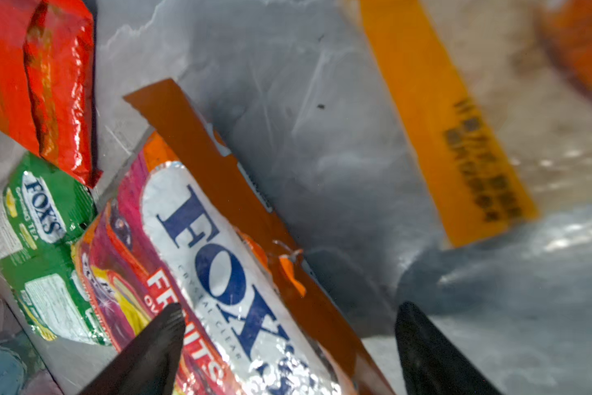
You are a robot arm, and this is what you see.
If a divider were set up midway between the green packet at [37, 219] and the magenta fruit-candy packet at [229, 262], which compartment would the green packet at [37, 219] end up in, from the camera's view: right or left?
Left.
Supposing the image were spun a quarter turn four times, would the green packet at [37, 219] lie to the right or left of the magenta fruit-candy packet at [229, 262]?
Left.
